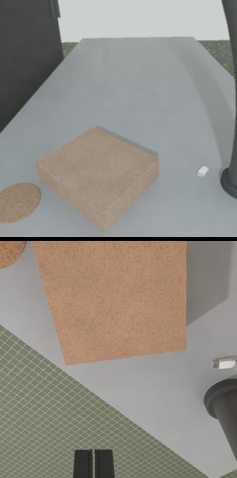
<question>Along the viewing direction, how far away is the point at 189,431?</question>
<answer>61.7 centimetres.</answer>
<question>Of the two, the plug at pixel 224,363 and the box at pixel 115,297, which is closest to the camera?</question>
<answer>The box.</answer>
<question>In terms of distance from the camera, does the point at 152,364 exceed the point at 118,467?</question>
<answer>No.</answer>
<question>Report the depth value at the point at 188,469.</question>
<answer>187.0 centimetres.</answer>
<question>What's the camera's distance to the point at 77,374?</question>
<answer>51.8 centimetres.</answer>
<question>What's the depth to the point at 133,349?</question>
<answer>42.8 centimetres.</answer>
